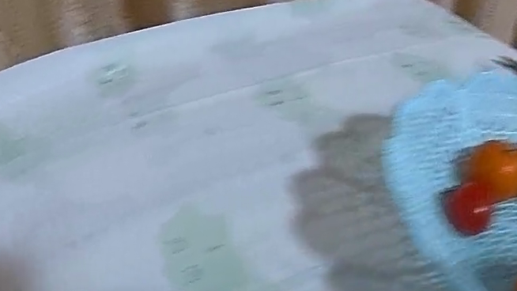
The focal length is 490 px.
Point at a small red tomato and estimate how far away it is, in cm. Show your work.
Location: (469, 203)
Endpoints: (464, 234), (471, 182)
Apparent size = √((471 - 464)² + (234 - 182)²) = 52 px
Actual size ≈ 2.9 cm
Distance = focal length × actual size / apparent size = 490 × 2.9 / 52 = 27.3 cm
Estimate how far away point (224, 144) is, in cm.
32.6
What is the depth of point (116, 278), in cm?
24.6
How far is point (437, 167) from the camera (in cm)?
28.3
